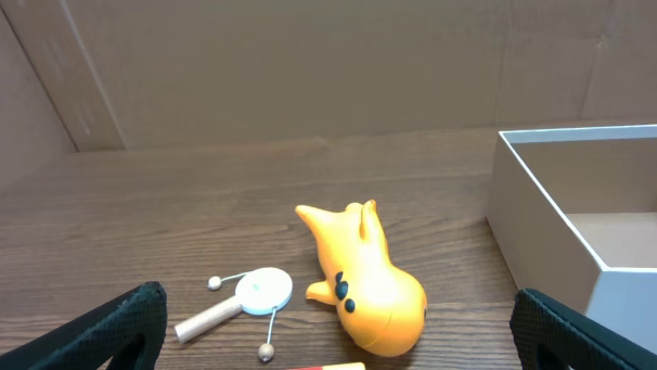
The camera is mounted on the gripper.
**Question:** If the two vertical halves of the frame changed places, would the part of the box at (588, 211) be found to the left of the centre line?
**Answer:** yes

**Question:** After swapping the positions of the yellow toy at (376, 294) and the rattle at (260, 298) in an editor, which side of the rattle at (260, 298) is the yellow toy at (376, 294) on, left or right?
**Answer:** left

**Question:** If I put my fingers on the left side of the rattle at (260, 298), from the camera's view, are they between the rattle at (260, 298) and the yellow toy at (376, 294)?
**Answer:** no

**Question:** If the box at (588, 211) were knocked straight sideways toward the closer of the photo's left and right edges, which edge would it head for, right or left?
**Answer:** right

